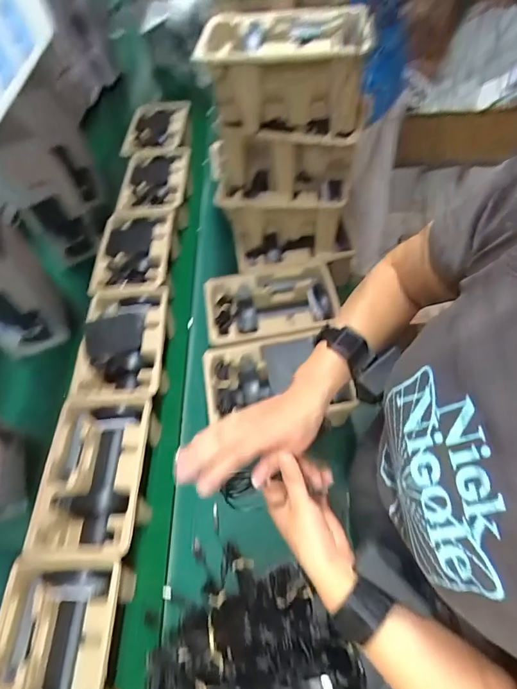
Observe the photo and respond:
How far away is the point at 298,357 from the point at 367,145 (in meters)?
0.940

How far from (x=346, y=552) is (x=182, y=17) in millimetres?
1451

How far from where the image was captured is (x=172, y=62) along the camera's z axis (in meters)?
1.460

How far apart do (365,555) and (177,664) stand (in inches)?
13.17

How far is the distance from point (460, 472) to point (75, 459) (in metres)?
0.548

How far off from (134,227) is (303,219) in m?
0.386

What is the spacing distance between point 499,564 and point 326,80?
61.4cm

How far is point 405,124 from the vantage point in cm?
136.1

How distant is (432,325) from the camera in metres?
0.350

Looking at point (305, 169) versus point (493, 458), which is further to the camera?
point (305, 169)

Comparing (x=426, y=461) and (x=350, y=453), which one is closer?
(x=426, y=461)

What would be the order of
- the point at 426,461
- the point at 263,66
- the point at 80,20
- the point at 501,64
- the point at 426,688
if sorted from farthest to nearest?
1. the point at 80,20
2. the point at 501,64
3. the point at 263,66
4. the point at 426,688
5. the point at 426,461

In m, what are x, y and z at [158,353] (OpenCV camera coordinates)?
(-0.174, 0.015, 0.691)

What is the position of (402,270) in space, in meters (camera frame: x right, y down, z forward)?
(0.159, -0.082, 0.438)

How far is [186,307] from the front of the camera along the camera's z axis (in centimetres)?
84.3

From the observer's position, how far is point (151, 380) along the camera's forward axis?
0.660 metres

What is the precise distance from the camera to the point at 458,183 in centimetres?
159.9

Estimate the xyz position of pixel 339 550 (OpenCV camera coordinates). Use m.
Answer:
(0.078, 0.197, 0.380)

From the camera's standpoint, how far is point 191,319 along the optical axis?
847 millimetres

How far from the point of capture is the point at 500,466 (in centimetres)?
25.5

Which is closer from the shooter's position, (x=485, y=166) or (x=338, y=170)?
(x=338, y=170)

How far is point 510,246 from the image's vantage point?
275mm

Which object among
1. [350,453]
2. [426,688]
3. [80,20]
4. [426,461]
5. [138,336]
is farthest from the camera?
[80,20]
